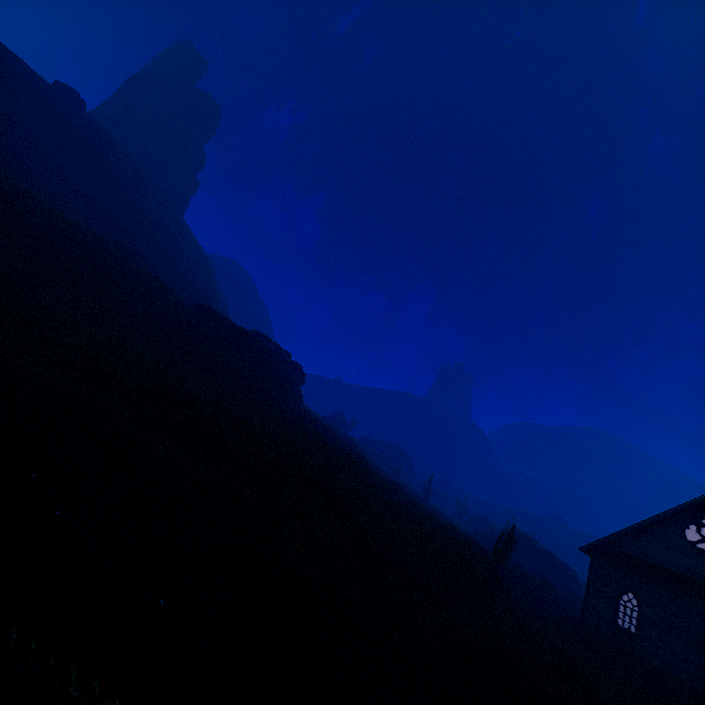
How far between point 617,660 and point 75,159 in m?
62.8

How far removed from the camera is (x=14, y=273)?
18172 millimetres

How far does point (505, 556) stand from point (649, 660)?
25.6 ft

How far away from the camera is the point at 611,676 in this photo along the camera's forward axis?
1591 cm

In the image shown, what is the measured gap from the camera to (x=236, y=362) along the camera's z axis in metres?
30.1

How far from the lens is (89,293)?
72.8 ft

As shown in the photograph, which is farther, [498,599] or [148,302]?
[148,302]

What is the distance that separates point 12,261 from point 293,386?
28225mm

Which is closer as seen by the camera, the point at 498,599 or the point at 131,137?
the point at 498,599

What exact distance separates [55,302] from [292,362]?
89.9 feet

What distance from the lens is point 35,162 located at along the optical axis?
34500 mm

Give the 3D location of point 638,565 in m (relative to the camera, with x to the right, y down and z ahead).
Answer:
(16.08, 11.99, 19.83)

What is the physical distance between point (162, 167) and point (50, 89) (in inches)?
842

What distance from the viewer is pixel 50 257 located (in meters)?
21.3

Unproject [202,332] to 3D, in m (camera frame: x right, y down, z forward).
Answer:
(-13.33, -1.81, 31.25)

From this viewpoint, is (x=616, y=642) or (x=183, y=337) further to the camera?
(x=183, y=337)

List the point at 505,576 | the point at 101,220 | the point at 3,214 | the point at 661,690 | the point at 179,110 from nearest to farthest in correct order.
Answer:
the point at 661,690
the point at 3,214
the point at 505,576
the point at 101,220
the point at 179,110

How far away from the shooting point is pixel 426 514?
96.3 ft

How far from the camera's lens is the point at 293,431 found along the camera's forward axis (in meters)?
24.8

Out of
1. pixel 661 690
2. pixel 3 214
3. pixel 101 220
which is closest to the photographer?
pixel 661 690

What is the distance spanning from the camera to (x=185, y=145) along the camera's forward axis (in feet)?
205

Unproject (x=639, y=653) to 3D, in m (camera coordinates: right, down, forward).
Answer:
(14.96, 15.70, 18.38)

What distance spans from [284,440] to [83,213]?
33.6 metres
